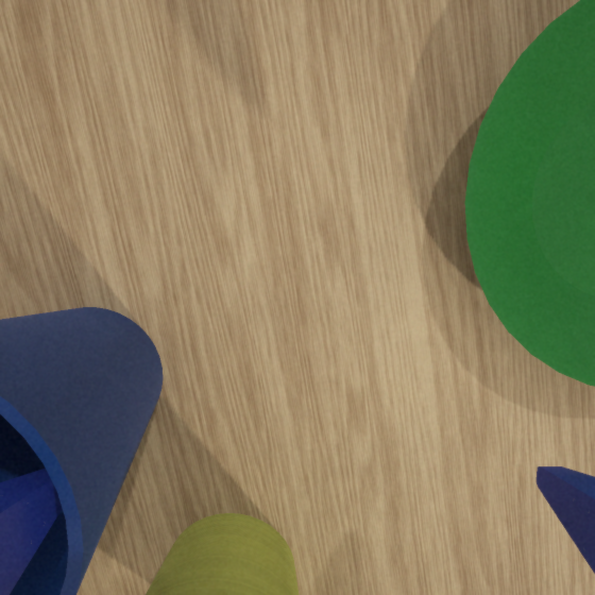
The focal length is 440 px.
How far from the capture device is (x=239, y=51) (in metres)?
0.161

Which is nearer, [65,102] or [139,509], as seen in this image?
[65,102]

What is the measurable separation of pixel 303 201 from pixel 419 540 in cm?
15.6

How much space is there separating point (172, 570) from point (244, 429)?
2.21 inches

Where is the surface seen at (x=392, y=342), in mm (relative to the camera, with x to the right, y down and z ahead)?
(39, 18, 180)

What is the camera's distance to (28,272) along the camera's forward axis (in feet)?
0.575

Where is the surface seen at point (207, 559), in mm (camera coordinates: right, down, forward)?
(-33, 97, 163)

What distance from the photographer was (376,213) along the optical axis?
17.1 cm

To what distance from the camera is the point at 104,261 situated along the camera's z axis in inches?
6.87

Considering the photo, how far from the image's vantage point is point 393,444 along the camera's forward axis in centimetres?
18.8

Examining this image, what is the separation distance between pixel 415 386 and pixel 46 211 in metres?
0.163

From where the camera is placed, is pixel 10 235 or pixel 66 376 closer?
pixel 66 376

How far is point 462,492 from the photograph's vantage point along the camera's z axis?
192mm

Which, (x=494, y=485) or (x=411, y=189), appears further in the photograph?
(x=494, y=485)

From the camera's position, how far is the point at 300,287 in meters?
0.176

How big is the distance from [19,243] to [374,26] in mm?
158

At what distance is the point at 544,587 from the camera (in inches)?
7.90
